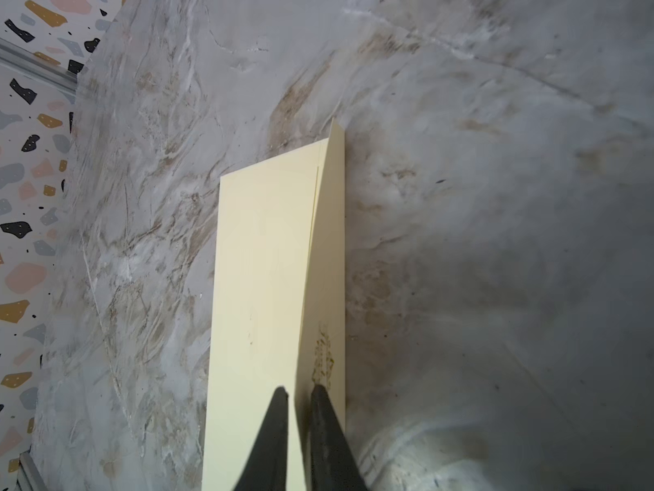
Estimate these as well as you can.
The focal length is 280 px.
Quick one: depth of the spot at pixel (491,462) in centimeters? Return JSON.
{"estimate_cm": 10.4}
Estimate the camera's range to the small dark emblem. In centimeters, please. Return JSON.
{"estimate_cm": 11.2}
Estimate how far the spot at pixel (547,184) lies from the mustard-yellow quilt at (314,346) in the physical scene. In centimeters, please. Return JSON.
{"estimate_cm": null}
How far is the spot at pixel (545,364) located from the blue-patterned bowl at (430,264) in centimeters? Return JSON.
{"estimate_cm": null}
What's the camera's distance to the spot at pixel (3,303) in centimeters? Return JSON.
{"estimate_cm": 46.7}
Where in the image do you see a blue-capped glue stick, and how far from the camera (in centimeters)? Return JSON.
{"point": null, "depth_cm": null}
